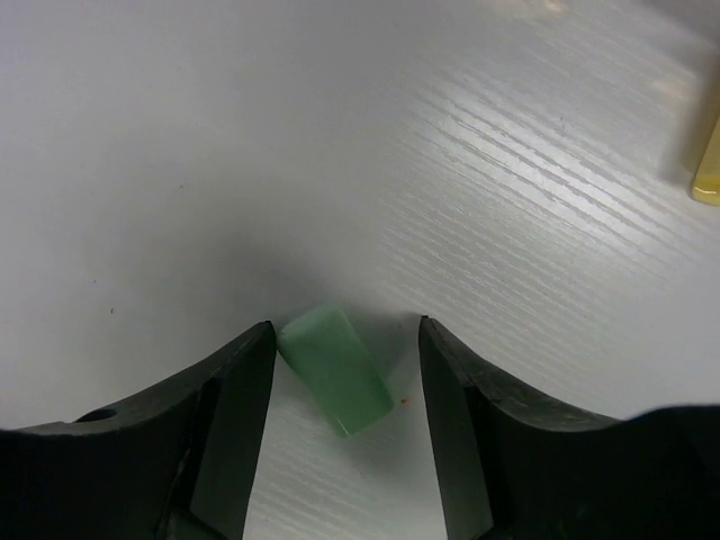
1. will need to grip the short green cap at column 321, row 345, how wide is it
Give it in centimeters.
around 2.3 centimeters
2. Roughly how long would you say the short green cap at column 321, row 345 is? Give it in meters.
around 0.043 meters
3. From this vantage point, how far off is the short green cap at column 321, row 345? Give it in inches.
around 5.7 inches
